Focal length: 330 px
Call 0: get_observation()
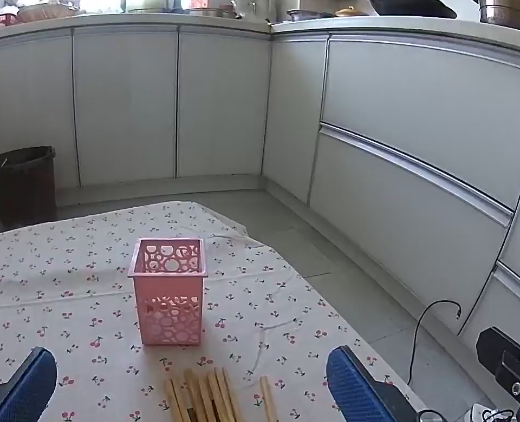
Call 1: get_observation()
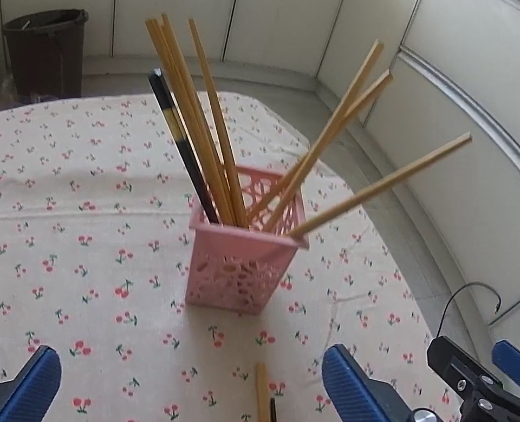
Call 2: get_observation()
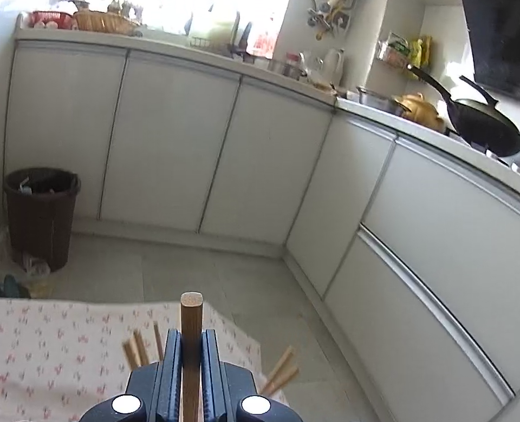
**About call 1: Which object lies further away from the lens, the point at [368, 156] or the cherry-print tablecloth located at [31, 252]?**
The point at [368, 156]

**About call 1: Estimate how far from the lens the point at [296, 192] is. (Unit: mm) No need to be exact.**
Approx. 250 mm

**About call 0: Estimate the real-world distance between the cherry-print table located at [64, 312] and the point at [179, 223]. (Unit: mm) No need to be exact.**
Approx. 289 mm

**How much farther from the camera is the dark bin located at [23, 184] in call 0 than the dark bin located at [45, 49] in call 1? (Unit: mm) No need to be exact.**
167 mm

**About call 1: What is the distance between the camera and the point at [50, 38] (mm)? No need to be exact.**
Approx. 663 mm

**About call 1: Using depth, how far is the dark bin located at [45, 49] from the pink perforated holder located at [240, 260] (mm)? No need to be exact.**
Approx. 845 mm

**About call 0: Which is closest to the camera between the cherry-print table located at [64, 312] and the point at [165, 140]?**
The cherry-print table located at [64, 312]

